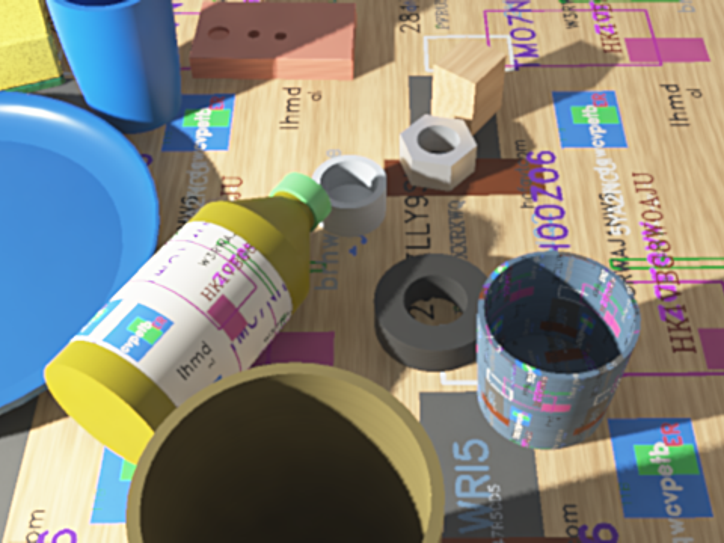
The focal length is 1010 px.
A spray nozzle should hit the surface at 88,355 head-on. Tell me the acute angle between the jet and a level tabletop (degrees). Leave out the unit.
77
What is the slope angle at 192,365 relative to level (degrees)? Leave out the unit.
52
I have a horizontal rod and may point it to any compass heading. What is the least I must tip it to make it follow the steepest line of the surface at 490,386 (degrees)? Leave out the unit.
86
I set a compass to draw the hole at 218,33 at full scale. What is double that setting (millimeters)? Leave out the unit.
14
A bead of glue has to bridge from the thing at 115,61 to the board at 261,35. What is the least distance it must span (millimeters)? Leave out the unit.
11
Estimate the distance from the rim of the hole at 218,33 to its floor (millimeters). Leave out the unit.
3
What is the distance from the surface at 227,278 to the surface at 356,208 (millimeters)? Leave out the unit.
107
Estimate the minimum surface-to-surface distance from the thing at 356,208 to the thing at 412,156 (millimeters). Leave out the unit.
20
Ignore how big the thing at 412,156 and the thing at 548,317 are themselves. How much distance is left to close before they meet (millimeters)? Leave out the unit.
109
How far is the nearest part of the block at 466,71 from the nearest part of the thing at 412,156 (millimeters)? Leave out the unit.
10
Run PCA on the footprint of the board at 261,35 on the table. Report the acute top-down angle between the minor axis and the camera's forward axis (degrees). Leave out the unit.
2
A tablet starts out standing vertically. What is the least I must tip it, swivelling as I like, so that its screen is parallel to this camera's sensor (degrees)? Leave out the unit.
50
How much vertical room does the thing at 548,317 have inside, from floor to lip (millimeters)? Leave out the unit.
58
